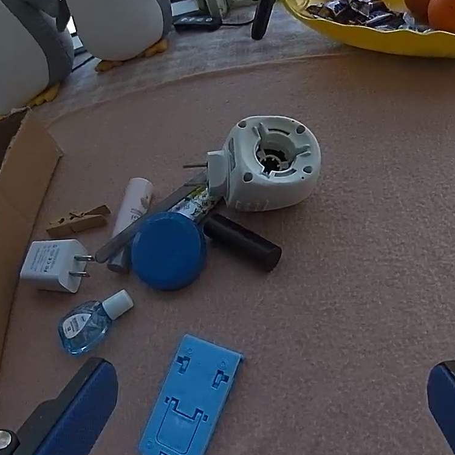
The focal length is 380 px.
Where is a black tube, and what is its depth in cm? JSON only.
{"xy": [223, 230], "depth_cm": 23.0}
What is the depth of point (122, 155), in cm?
31.4
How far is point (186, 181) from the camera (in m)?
0.28
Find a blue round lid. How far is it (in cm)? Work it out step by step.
Pixel: (169, 244)
Edges: (168, 212), (168, 290)
Apparent span = 290 - 212 = 78 px
Real span ~ 4.9 cm
Distance from the camera = focal length * real span / apparent span = 380 * 4.9 / 78 = 23.9 cm
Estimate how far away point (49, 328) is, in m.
0.23
